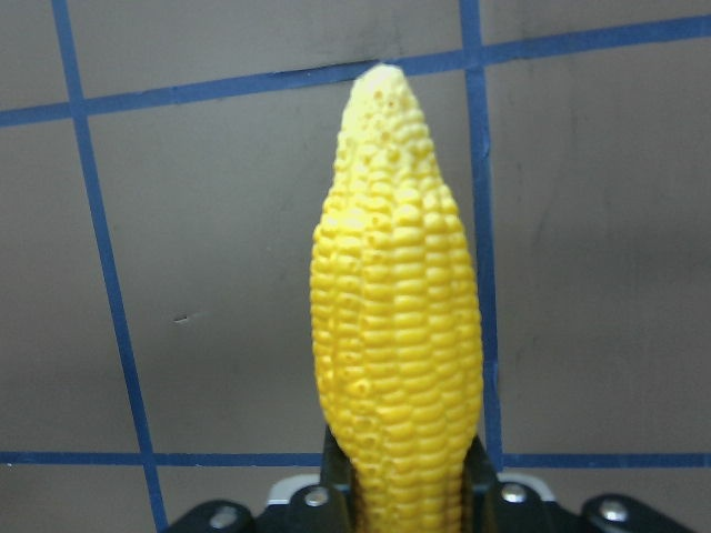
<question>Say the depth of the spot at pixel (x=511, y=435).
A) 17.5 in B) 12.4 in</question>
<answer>B</answer>
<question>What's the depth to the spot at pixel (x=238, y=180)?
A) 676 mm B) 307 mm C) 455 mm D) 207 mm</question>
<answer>B</answer>
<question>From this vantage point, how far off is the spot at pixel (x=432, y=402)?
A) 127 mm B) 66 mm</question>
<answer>A</answer>
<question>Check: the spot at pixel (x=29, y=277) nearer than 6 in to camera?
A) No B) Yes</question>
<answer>A</answer>
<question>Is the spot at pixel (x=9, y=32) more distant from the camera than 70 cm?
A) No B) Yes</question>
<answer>A</answer>
